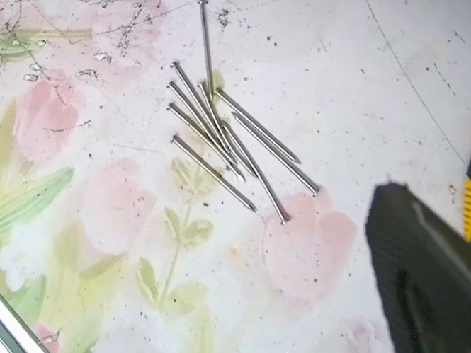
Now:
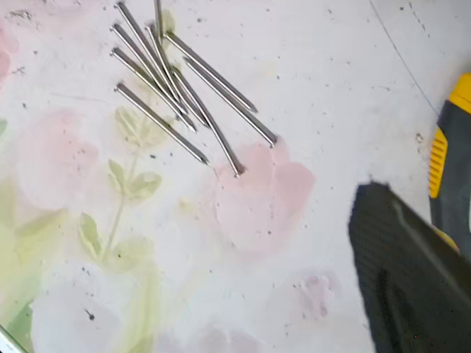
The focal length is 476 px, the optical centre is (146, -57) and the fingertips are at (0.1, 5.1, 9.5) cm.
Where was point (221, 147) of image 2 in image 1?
[268, 196]
